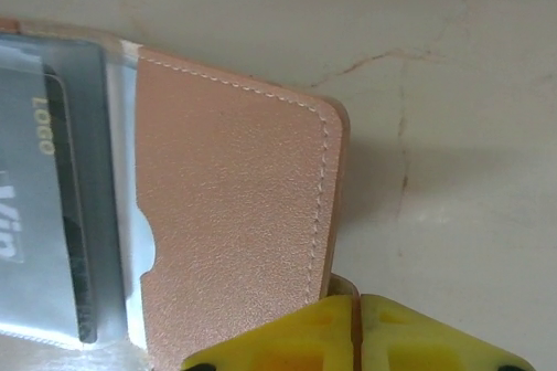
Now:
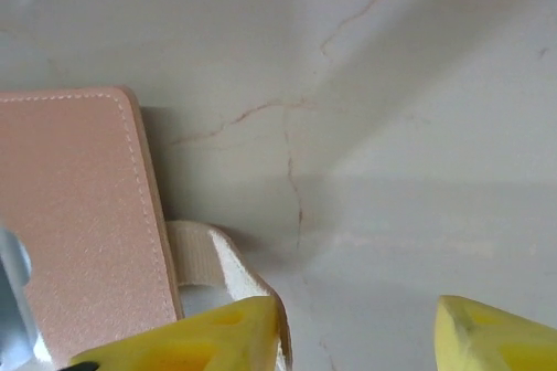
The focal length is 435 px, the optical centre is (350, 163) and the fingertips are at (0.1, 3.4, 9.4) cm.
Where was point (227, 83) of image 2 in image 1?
[341, 28]
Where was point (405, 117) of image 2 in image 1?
[542, 76]
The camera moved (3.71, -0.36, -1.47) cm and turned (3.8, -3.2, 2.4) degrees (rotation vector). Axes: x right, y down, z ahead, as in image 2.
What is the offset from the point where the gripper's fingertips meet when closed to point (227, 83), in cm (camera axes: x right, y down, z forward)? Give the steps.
In image 1: (341, 28)
Lens distortion: small
Without the rotation = (341, 28) rotated by (-3.8, 3.2, -2.4) degrees = (360, 59)
Shift in x = 360 − 227 = 133 px
Pixels from centre = 360 − 350 = 10 px
Depth = (focal length × move right − pixels from centre × move ahead) / shift = (435 × 3.71 − 10 × (-1.47)) / 133 = (1613.85 − (-14.7)) / 133 = 1628.55 / 133 = 12.2 cm
Right of the camera = (x − centre x) × depth / focal length = (227 − 350) × 12.2 / 435 = -3.4 cm
Down from the camera = (y − centre y) × depth / focal length = (83 − 163) × 12.2 / 435 = -2.2 cm
Offset = (right, down, depth) − fingertips = (-3.4, -2.2, 12.2) − (0.1, 3.4, 9.4) = (-3.5, -5.6, 2.8) cm
Is that point where the fingertips would close? no
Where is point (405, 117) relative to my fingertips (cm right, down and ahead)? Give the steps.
In image 1: (542, 76)
Lens distortion: small
Without the rotation = (542, 76) rotated by (-3.8, 3.2, -2.4) degrees = (566, 95)
Shift in x = 566 − 405 = 161 px
Pixels from centre = 566 − 350 = 216 px
Depth = (focal length × move right − pixels from centre × move ahead) / shift = (435 × 3.71 − 216 × (-1.47)) / 161 = (1613.85 − (-317.52)) / 161 = 1931.37 / 161 = 12.0 cm
Right of the camera = (x − centre x) × depth / focal length = (405 − 350) × 12.0 / 435 = 1.5 cm
Down from the camera = (y − centre y) × depth / focal length = (117 − 163) × 12.0 / 435 = -1.3 cm
Offset = (right, down, depth) − fingertips = (1.5, -1.3, 12.0) − (0.1, 3.4, 9.4) = (1.4, -4.7, 2.6) cm
Is that point where the fingertips would close? no
